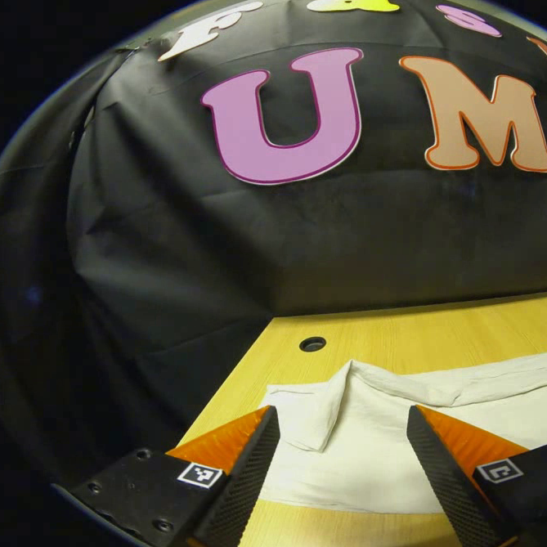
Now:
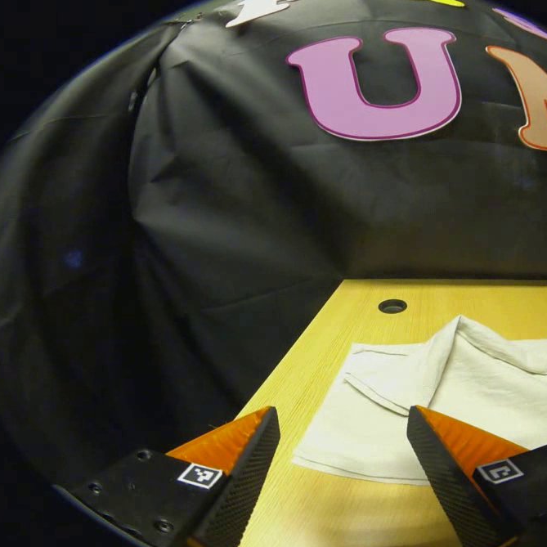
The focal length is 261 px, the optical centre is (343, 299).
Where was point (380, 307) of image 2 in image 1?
[301, 345]
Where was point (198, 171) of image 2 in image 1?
[127, 222]
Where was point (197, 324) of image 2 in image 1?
[144, 366]
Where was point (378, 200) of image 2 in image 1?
[288, 242]
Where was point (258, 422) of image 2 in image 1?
on the gripper
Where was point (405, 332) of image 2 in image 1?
[321, 369]
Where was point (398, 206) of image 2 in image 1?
[307, 246]
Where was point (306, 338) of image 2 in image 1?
[230, 381]
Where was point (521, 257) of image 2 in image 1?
[441, 281]
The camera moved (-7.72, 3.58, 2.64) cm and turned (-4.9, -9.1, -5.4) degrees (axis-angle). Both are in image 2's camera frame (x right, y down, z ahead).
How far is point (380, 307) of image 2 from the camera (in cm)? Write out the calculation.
In image 1: (301, 345)
Lens distortion: too large to triangulate
Estimated depth ~ 46.1 cm
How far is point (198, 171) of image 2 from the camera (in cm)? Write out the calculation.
In image 1: (127, 222)
Lens distortion: too large to triangulate
Estimated depth ~ 40.6 cm
